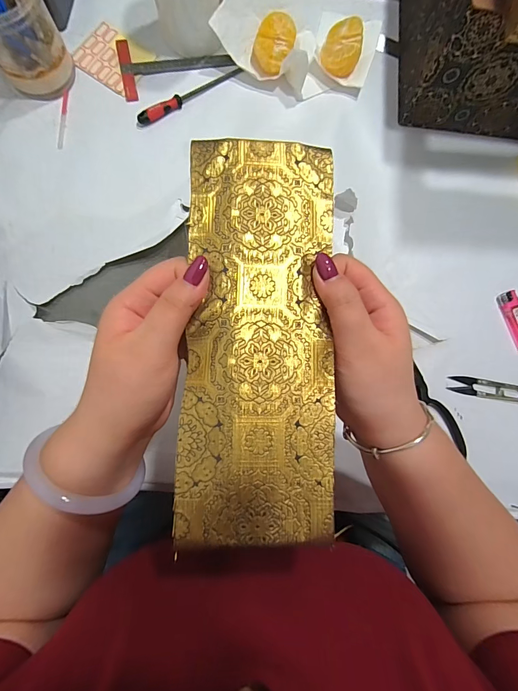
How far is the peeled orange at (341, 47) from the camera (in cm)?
44.0
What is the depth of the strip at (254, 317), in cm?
21.0
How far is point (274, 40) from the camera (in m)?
0.418
